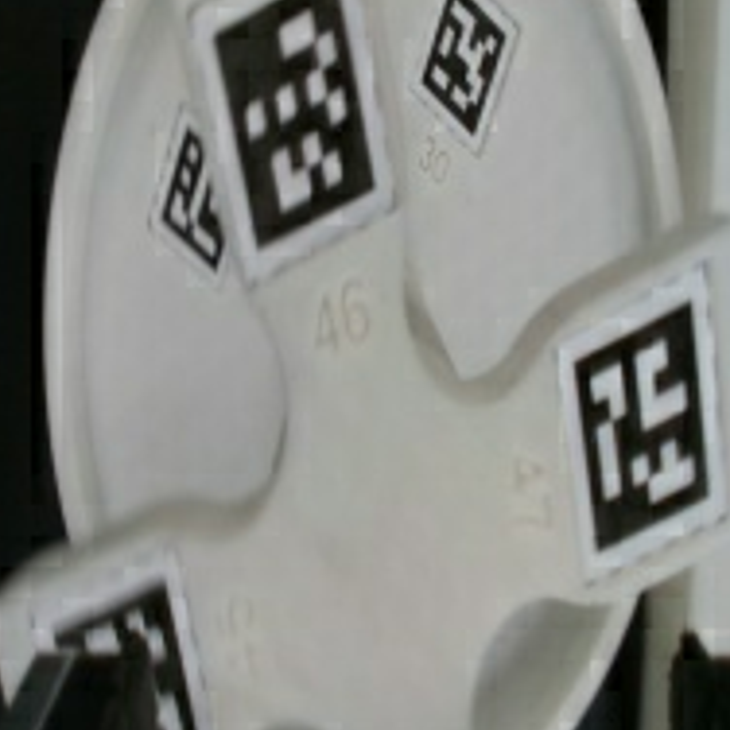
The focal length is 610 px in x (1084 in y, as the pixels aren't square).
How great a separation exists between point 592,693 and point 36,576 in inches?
6.86

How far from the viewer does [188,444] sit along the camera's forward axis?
0.702 ft

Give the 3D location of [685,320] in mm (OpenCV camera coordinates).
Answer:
(53, -4, 101)

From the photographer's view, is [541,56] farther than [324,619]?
Yes

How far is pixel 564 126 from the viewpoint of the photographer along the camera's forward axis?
7.91 inches

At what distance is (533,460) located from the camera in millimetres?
103

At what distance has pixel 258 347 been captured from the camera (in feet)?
0.691

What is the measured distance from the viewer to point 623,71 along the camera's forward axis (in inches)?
7.59

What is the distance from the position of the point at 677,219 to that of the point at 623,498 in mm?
110

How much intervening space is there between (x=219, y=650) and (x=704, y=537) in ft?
0.279

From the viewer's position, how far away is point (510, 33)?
19.8cm

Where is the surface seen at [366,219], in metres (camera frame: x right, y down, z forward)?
(0.000, -0.013, 0.099)

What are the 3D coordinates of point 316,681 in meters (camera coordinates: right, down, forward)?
(-0.009, 0.031, 0.108)

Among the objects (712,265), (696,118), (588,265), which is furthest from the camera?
(588,265)

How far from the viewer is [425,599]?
10.6 cm

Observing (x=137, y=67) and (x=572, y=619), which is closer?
(x=137, y=67)

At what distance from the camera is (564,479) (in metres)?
0.104

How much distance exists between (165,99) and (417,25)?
0.082 meters

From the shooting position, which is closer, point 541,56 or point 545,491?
point 545,491

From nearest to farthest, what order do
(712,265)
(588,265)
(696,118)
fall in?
(712,265) < (696,118) < (588,265)

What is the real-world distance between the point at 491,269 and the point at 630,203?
0.047 metres

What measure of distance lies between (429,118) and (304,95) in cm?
11.1

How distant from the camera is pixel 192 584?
0.346 feet
